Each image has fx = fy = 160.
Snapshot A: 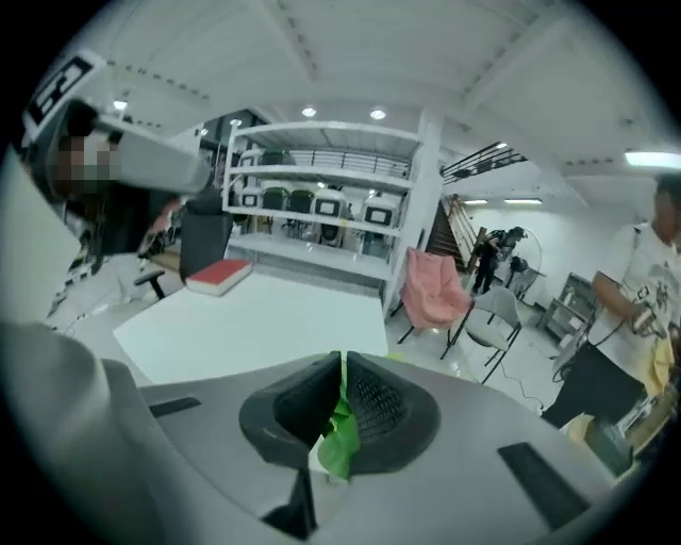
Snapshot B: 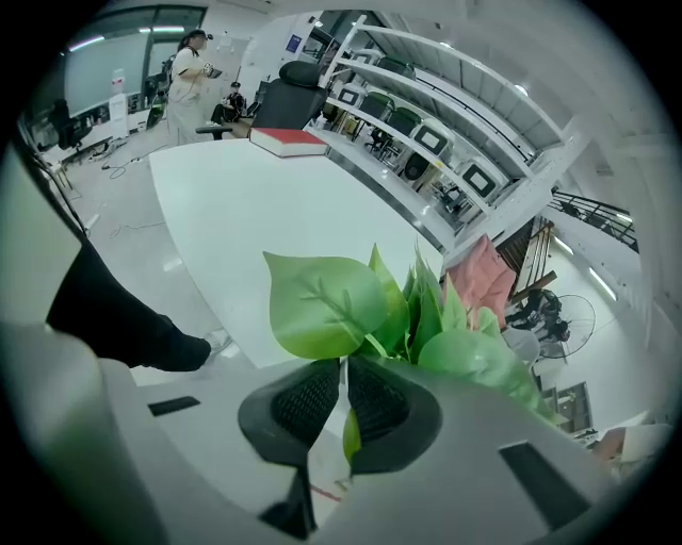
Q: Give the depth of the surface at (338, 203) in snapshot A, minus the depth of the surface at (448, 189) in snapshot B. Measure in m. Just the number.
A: -3.25
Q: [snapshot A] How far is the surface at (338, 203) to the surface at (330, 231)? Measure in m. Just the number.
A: 1.42
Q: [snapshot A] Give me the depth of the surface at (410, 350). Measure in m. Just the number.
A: 1.50
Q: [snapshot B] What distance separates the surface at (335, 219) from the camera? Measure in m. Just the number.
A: 0.37
